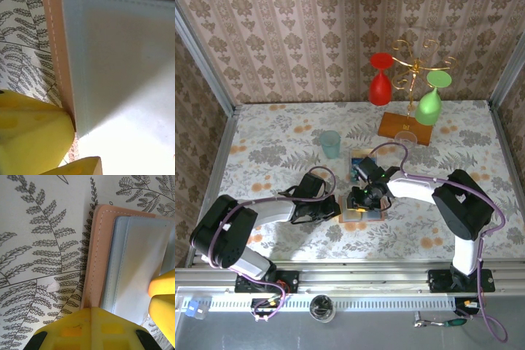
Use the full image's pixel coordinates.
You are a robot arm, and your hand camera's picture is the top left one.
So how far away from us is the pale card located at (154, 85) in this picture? It's 0.087 m away.
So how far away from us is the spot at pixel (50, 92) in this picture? It's 0.141 m away.
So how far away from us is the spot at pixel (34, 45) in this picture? It's 0.133 m away.
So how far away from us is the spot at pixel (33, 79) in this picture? It's 0.146 m away.
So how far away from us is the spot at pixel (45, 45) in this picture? It's 0.128 m away.
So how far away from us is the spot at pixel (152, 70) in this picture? It's 0.086 m away.
